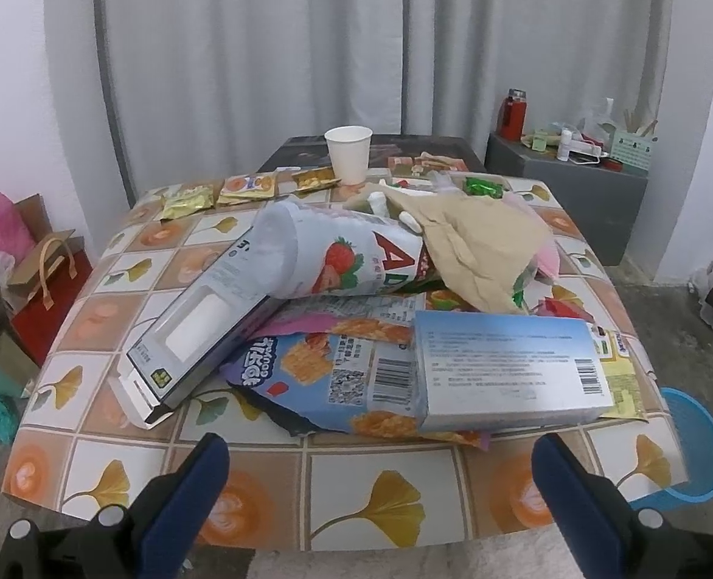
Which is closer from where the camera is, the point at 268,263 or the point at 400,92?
the point at 268,263

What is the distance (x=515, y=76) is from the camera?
1111mm

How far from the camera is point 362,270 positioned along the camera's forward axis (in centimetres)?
27.7

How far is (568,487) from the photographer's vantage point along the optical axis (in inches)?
2.87

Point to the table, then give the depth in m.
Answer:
(364,505), 0.205 m

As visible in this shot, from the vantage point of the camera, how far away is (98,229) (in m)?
1.043

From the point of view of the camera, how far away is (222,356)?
284 mm

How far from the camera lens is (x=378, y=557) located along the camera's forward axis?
0.197 meters

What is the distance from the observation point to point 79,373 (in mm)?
294

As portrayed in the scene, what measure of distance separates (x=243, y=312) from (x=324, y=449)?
0.124 metres

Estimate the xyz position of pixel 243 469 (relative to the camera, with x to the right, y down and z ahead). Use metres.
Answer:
(-0.079, 0.120, 0.226)

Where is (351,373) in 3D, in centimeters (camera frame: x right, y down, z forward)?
(-0.3, 5.8, 25.4)

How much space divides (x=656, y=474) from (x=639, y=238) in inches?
55.82

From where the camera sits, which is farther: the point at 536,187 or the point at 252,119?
the point at 252,119

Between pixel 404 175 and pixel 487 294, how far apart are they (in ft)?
1.131

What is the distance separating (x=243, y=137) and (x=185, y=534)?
1.350m

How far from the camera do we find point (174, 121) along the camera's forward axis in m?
1.146

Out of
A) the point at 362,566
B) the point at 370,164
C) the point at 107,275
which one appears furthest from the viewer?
the point at 370,164
